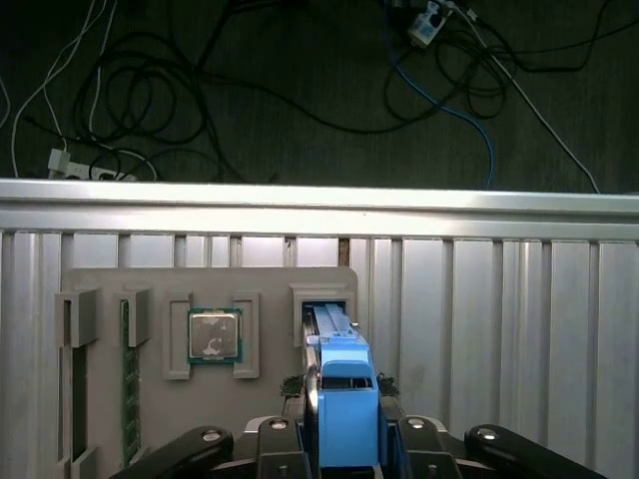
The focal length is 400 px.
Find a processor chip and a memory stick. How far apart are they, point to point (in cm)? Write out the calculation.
Processor chip: pixel (215, 335), depth ~ 26.6 cm
Memory stick: pixel (128, 380), depth ~ 25.6 cm
Difference across the image ~ 6.1 cm
Depth difference = 26.6 - 25.6 = 1.0 cm
Distance = sqrt(difference across the image**2 + depth difference**2) = sqrt(6.1**2 + 1.0**2) = 6.2 cm
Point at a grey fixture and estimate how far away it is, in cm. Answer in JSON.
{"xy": [150, 283], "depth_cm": 27.4}
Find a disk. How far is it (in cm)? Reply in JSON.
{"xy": [343, 400], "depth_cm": 13.2}
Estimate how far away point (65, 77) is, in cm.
106.7
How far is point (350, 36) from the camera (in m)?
1.103
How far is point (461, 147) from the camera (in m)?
1.129
